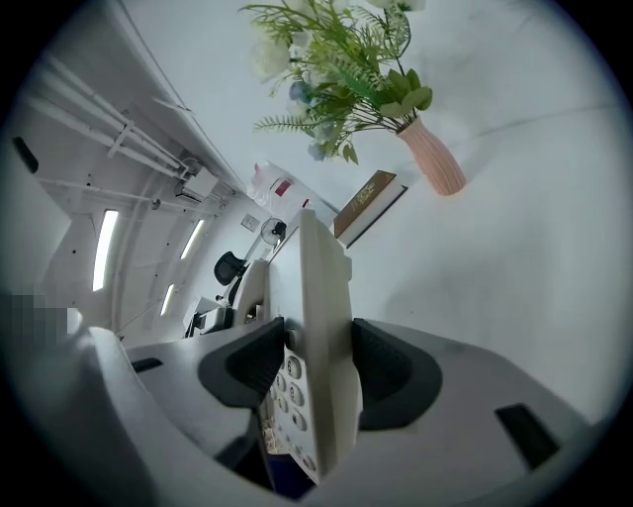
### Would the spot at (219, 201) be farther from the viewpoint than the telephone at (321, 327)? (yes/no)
yes

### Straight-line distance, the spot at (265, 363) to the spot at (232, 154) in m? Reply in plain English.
Straight line: 1.82m.

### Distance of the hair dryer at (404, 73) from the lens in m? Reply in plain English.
I can't tell, because I don't see any hair dryer.

